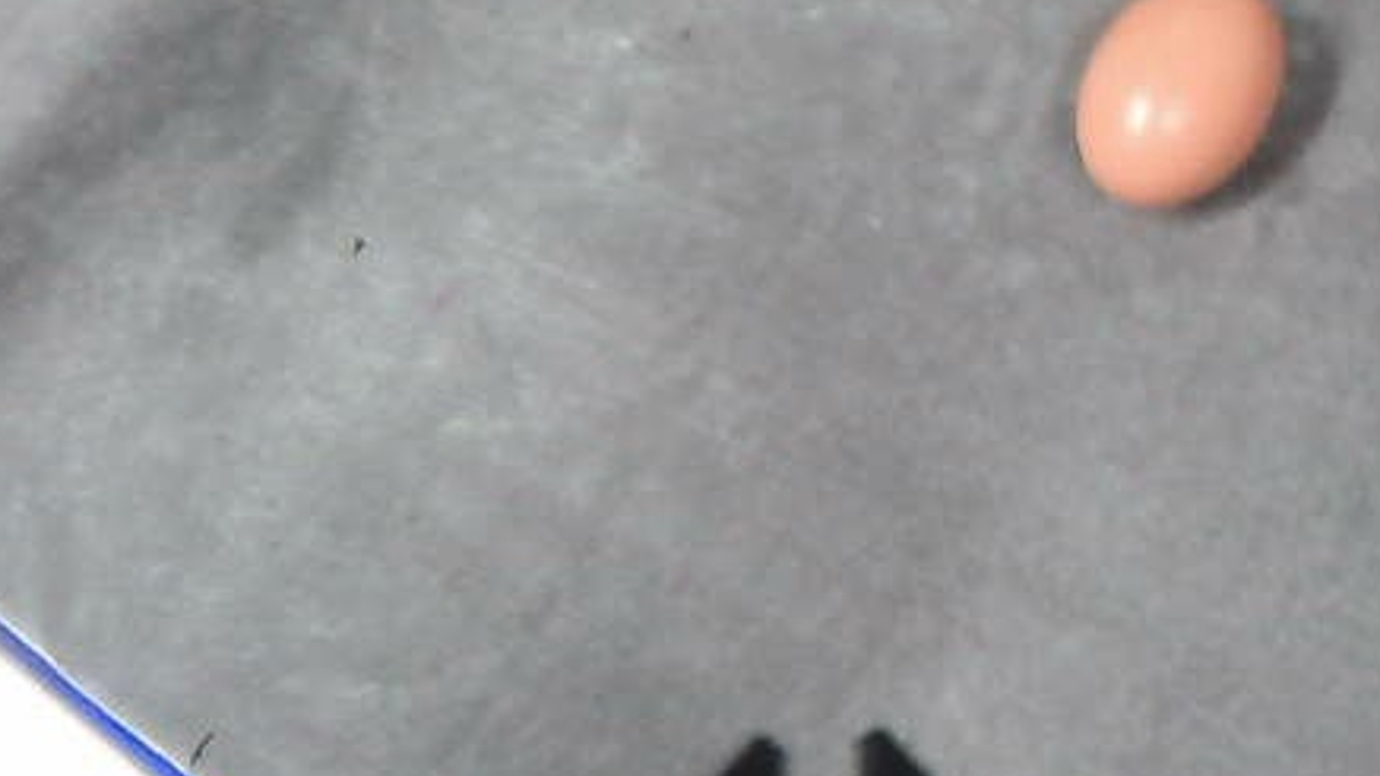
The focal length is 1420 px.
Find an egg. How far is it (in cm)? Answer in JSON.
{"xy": [1179, 90], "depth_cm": 32.2}
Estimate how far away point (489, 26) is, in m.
0.472
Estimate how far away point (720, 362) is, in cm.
38.2
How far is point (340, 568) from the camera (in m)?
0.401
